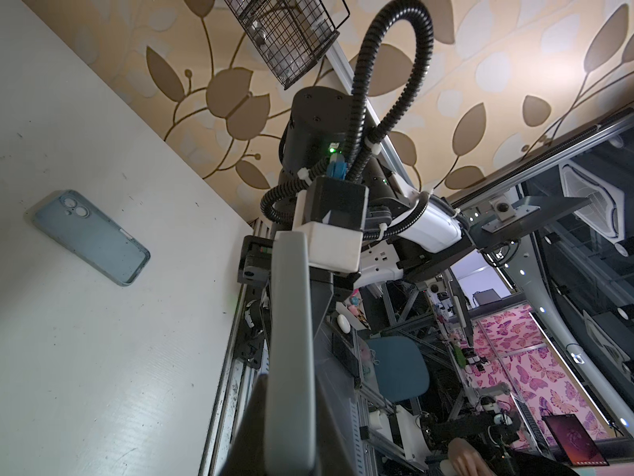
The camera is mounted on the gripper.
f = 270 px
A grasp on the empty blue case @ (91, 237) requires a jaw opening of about 7 cm.
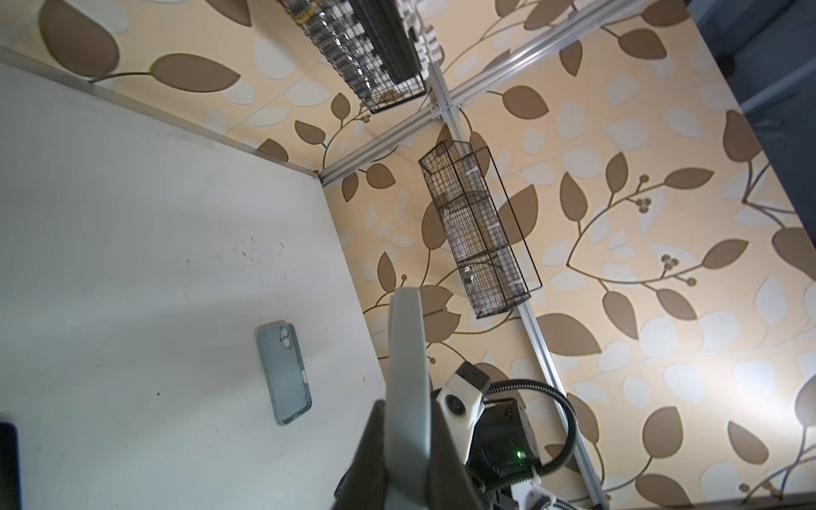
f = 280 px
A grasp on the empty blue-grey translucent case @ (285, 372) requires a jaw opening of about 7 cm.
